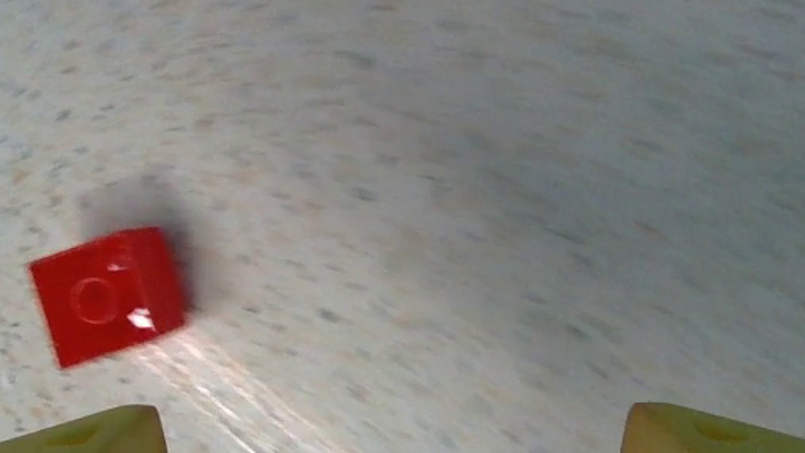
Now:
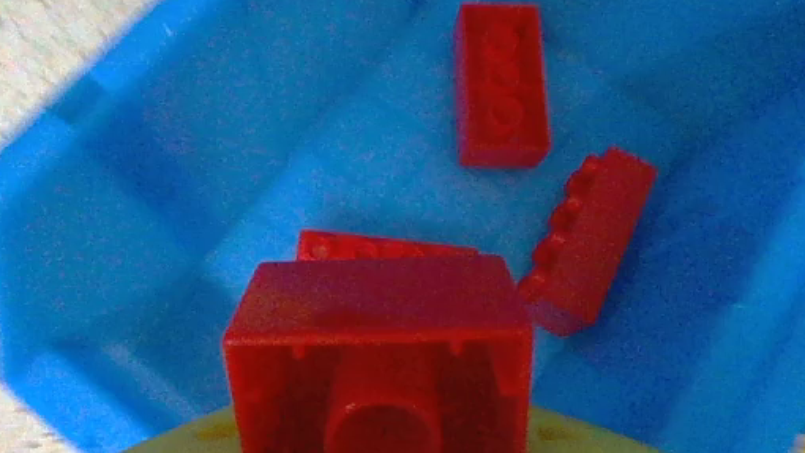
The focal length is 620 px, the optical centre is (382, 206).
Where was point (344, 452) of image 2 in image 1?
moved
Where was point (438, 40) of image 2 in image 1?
out of view
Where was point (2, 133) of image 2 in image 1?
out of view
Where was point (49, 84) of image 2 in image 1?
out of view
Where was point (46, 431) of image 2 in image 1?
out of view
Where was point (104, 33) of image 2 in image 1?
out of view
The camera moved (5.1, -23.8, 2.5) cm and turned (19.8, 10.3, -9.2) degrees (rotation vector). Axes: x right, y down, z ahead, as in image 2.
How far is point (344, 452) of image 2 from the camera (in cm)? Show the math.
In image 1: it moved, so can't triangulate
Depth ≈ 6.4 cm
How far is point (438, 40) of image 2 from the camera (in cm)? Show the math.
In image 1: out of view, so can't triangulate
Depth ≈ 26.6 cm
